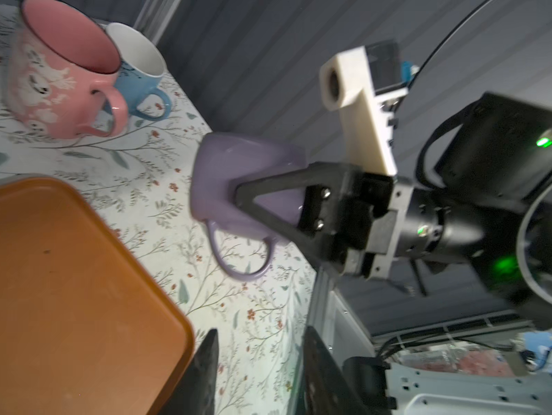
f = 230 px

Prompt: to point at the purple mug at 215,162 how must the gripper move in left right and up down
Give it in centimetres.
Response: Left: 3 cm, then up: 4 cm

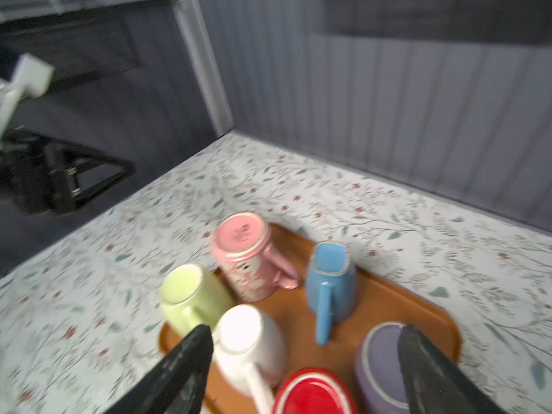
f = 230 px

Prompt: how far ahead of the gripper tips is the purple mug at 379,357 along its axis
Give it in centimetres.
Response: 9 cm

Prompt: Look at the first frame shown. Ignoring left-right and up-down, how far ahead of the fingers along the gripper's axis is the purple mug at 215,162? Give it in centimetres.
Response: 11 cm

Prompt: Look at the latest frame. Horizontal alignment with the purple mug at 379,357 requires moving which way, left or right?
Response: Right

